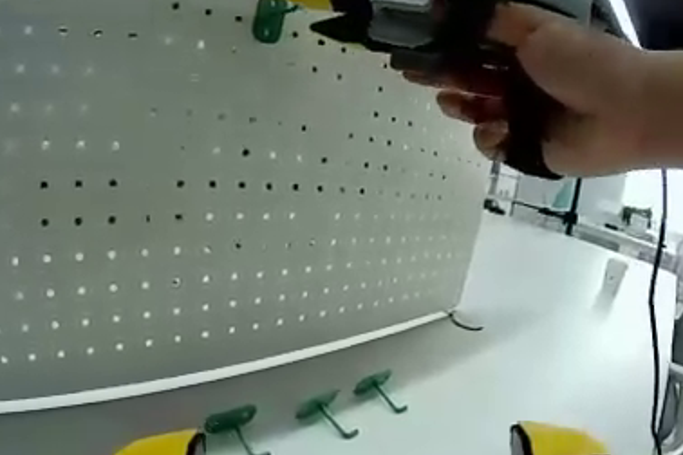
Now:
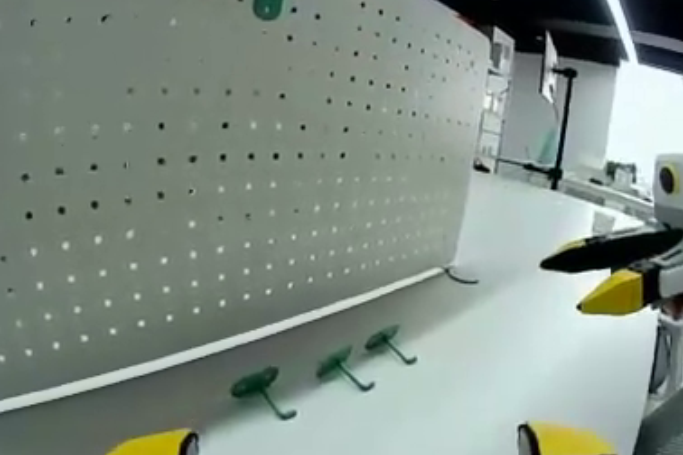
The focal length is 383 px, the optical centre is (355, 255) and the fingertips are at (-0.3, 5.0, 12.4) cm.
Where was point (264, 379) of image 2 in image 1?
[240, 417]
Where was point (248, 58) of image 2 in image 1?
[270, 86]
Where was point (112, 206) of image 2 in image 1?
[128, 223]
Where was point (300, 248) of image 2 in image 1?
[314, 281]
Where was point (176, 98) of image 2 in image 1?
[199, 122]
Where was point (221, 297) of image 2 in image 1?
[231, 323]
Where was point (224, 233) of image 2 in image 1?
[239, 260]
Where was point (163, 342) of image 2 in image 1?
[162, 364]
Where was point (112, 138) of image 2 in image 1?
[134, 155]
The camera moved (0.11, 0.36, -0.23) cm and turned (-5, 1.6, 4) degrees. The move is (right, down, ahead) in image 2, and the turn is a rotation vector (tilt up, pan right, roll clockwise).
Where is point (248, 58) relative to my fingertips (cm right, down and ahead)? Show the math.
Match in image 1: (270, 86)
Lens distortion: too large to triangulate
Depth by eye ≈ 26.3 cm
Right of the camera ≈ -8.4 cm
Down from the camera ≈ -15.4 cm
From the fingertips = (right, down, depth) - fingertips = (-8.4, -15.4, 26.3) - (-0.3, 5.0, 12.4) = (-8.1, -20.4, 13.9) cm
Between the fingers? no
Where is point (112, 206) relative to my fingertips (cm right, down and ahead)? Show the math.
Match in image 1: (128, 223)
Lens distortion: too large to triangulate
Depth by eye ≈ 23.1 cm
Right of the camera ≈ -17.2 cm
Down from the camera ≈ -3.5 cm
From the fingertips = (right, down, depth) - fingertips = (-17.2, -3.5, 23.1) - (-0.3, 5.0, 12.4) = (-16.9, -8.5, 10.7) cm
Between the fingers? no
